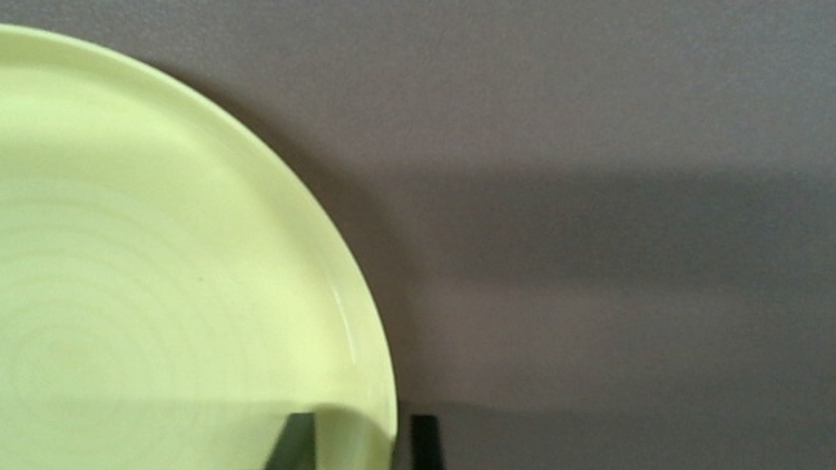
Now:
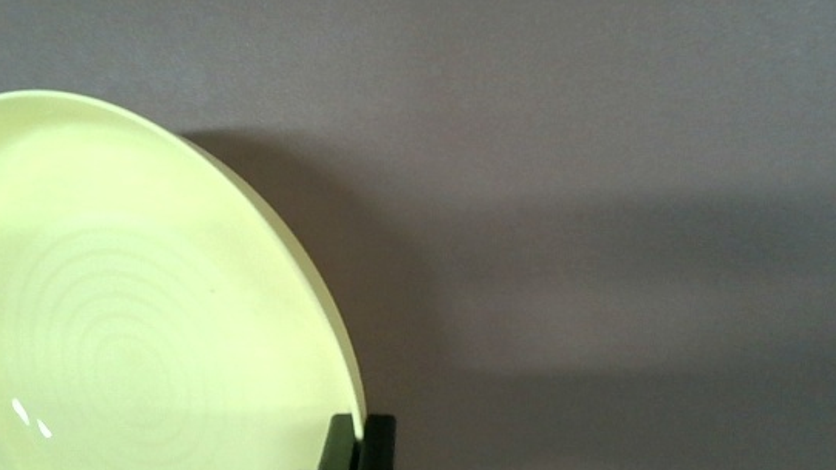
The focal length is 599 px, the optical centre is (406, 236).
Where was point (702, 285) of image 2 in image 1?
[640, 95]
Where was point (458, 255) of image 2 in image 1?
[292, 12]
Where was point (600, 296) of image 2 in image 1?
[495, 97]
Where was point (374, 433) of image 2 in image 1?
on the gripper
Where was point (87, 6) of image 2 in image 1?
out of view
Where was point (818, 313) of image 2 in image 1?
[790, 152]
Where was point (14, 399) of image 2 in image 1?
out of view
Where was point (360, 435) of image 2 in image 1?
on the gripper
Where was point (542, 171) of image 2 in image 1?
out of view
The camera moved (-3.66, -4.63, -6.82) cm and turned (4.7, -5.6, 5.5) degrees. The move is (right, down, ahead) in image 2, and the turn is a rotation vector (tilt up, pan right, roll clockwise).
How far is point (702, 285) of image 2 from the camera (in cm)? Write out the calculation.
Match in image 1: (640, 95)
Lens distortion: small
Without the rotation = (640, 95) rotated by (-4.7, 5.6, -5.5) degrees = (693, 116)
Parallax in y = 116 - 285 = -169 px
Pixels from centre = 116 - 236 = -120 px
Depth = (focal length * move down - pixels from centre * move ahead) / parallax = (599 * (-4.63) - (-120) * (-6.82)) / (-169) = (-2773.37 - 818.4) / (-169) = -3591.77 / (-169) = 21.3 cm
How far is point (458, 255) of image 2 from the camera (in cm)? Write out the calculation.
Match in image 1: (292, 12)
Lens distortion: small
Without the rotation = (292, 12) rotated by (-4.7, 5.6, -5.5) degrees = (336, 78)
Parallax in y = 78 - 255 = -177 px
Pixels from centre = 78 - 236 = -158 px
Depth = (focal length * move down - pixels from centre * move ahead) / parallax = (599 * (-4.63) - (-158) * (-6.82)) / (-177) = (-2773.37 - 1077.56) / (-177) = -3850.93 / (-177) = 21.8 cm
